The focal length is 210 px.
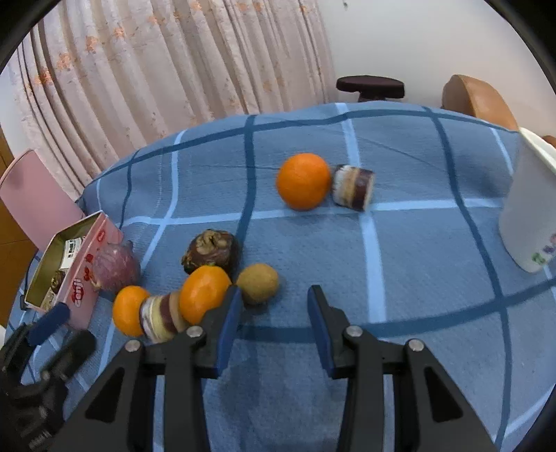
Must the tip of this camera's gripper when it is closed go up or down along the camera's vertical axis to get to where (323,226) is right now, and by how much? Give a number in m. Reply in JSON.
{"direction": "up", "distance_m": 0.046}

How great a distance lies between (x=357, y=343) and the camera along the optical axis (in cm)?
6.6

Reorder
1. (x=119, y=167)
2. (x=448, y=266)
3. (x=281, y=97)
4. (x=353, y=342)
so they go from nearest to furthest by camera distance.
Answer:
(x=353, y=342)
(x=448, y=266)
(x=119, y=167)
(x=281, y=97)

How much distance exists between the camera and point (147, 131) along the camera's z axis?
86.3 cm

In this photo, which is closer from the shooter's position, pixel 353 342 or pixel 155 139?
pixel 353 342

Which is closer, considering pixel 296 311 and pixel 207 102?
pixel 296 311

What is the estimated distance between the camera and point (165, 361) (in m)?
0.062

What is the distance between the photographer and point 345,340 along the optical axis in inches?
2.76

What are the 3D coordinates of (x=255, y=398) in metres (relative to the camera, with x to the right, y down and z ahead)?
(-0.009, 0.091, 0.096)

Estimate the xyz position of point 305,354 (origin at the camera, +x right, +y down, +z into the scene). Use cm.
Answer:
(1.9, 6.7, 10.8)

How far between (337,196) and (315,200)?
1.8 cm

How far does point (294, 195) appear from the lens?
0.168 metres

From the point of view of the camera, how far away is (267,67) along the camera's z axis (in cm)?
119.7

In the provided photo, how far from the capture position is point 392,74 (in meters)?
1.399

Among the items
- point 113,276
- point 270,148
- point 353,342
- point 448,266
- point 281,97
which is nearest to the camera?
point 353,342

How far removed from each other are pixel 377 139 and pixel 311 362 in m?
0.198

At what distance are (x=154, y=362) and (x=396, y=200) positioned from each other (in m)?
0.203

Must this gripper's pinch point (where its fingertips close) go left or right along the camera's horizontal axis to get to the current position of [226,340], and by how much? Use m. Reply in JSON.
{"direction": "left", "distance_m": 0.020}

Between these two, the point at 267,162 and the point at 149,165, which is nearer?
the point at 267,162

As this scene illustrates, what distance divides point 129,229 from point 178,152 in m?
0.120

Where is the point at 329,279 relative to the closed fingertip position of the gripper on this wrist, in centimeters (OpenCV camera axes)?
(3.8, -0.9, 0.7)

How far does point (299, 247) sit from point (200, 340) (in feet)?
0.349

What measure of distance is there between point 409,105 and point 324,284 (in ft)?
0.723

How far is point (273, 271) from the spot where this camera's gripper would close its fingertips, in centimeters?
1.6

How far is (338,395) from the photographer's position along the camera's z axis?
0.087m

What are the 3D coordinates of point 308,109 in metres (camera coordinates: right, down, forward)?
(0.043, -0.147, 0.210)

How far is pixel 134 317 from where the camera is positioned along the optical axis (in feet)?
0.406
